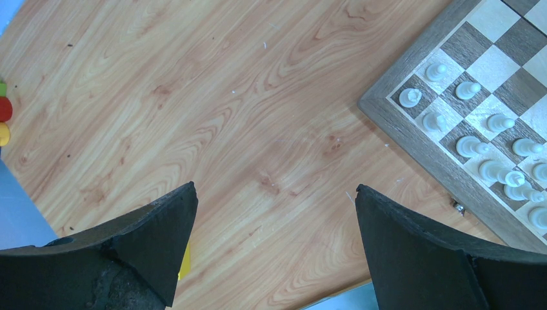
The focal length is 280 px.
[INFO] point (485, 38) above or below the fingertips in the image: above
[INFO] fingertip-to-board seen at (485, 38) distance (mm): 239
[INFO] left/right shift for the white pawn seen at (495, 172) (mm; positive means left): -192
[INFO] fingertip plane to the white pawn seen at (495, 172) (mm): 63
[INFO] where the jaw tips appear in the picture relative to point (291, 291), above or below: above
